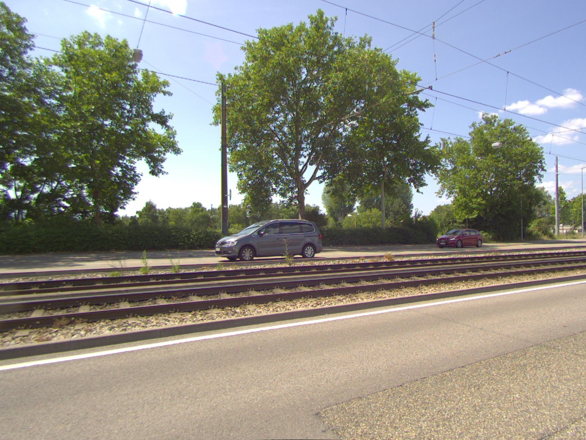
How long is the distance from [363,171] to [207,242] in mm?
15656

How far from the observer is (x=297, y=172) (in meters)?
28.4

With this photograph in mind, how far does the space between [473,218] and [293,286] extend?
44184 mm

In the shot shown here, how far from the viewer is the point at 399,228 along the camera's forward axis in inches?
1363

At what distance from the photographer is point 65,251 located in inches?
771

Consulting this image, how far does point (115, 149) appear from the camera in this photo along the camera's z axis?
81.2ft

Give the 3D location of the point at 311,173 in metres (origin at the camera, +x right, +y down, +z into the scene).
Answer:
(1.58, -3.79, 30.43)

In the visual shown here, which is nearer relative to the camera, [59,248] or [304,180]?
[59,248]

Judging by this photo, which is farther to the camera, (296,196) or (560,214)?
(560,214)

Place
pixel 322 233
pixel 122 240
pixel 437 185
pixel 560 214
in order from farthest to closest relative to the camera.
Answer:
1. pixel 560 214
2. pixel 437 185
3. pixel 122 240
4. pixel 322 233

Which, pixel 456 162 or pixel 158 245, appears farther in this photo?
pixel 456 162

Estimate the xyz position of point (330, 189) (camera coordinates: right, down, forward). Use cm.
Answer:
(349, -273, 3302)

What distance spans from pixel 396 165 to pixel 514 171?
21.5m

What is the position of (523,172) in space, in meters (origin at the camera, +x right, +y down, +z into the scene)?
(26.31, -5.19, 40.46)

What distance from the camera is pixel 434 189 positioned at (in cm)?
4805

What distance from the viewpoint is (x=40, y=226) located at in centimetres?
2003

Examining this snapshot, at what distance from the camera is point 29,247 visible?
772 inches

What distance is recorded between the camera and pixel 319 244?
16.2 m

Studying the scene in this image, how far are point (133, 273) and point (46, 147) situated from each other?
56.1 ft

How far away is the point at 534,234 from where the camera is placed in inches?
1910

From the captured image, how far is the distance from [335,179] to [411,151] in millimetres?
6827

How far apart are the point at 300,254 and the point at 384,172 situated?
2400 cm

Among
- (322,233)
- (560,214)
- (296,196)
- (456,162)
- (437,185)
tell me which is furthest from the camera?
(560,214)
